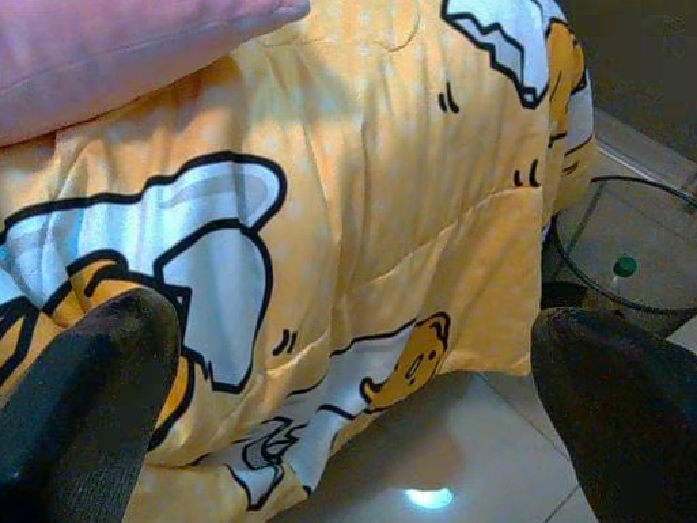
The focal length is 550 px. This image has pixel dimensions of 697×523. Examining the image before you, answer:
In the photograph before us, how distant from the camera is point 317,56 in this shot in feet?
1.249

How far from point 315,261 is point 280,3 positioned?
158 millimetres

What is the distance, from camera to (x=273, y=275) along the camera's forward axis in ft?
1.164

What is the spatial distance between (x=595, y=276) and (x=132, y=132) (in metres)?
0.747

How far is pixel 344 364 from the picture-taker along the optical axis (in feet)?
1.610

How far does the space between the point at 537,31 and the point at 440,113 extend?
129 millimetres

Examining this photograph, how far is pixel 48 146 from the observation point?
292 millimetres

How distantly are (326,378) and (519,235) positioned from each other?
228mm

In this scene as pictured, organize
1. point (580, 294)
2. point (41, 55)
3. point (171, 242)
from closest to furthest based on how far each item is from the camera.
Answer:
point (41, 55)
point (171, 242)
point (580, 294)

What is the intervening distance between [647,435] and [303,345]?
330 mm

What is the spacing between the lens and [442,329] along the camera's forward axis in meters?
0.598

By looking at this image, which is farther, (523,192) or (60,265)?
(523,192)

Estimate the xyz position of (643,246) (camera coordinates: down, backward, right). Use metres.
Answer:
(-0.022, -0.851, 0.444)

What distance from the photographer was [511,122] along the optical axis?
46.2 centimetres

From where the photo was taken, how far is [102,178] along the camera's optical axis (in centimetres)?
30.0

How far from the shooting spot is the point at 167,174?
31.2cm

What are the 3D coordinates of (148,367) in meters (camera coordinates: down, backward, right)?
(0.018, -0.088, -0.033)

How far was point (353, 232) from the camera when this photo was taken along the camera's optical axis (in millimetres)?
390

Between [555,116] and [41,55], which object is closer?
[41,55]

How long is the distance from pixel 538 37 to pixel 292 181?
0.262 meters

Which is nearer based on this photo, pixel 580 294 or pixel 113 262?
pixel 113 262

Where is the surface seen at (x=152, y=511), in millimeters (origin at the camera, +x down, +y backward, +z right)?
(158, -332, -123)

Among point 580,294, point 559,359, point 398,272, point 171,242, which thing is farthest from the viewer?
point 580,294
